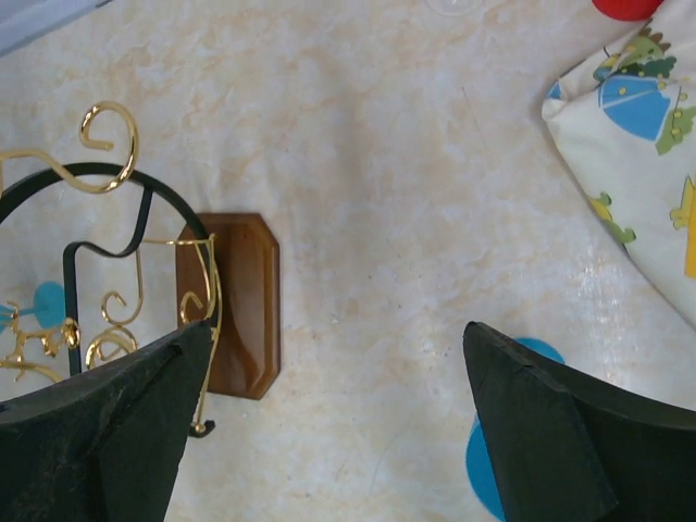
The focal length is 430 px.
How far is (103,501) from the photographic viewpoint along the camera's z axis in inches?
3.22

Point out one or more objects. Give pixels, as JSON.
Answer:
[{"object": "red glass", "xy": [625, 5]}]

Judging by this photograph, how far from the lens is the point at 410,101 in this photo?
0.416m

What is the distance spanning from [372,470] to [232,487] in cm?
19.1

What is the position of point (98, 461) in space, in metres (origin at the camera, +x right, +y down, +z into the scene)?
(-0.047, 0.037, 0.080)

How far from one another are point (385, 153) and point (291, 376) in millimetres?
266

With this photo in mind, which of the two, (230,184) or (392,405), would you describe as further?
(230,184)

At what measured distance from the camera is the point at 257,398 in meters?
0.493

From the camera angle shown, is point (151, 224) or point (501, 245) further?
point (151, 224)

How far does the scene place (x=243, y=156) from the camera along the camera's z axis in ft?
1.584

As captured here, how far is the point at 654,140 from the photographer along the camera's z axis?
0.321m

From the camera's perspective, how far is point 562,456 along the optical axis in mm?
83

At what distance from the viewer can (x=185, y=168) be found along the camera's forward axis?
51.0 centimetres

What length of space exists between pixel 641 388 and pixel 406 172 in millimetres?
290

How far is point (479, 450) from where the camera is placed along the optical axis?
0.422 m

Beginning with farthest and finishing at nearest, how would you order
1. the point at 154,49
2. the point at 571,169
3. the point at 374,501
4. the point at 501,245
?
the point at 154,49 > the point at 374,501 > the point at 501,245 > the point at 571,169

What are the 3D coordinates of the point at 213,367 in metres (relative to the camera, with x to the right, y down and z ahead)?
(-0.159, 0.121, 0.503)

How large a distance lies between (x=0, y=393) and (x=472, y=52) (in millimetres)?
804
